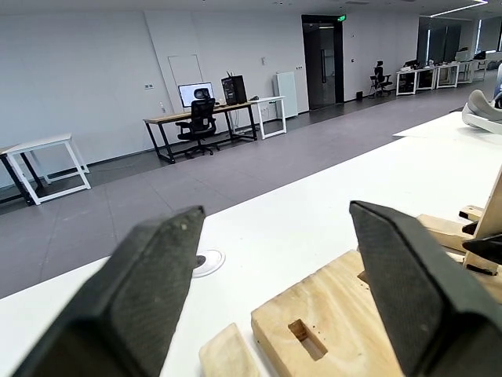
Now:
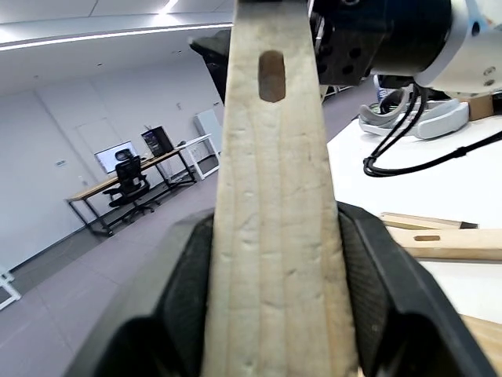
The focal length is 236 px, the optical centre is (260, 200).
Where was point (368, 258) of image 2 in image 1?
on the gripper
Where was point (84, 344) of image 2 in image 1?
on the gripper
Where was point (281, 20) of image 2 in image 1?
out of view
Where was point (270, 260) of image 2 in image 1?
out of view
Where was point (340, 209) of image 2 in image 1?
on the gripper
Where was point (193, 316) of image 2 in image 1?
on the gripper
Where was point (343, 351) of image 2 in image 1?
out of view
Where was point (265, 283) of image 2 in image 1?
out of view
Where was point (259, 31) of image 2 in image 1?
out of view
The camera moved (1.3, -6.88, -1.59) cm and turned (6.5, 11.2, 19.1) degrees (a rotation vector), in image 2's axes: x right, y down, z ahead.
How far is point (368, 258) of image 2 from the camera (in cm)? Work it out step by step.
In image 1: it moves with the camera, so can't triangulate
Depth: about 5.8 cm
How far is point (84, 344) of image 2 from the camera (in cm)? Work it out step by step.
In image 1: it moves with the camera, so can't triangulate
Depth: about 4.8 cm
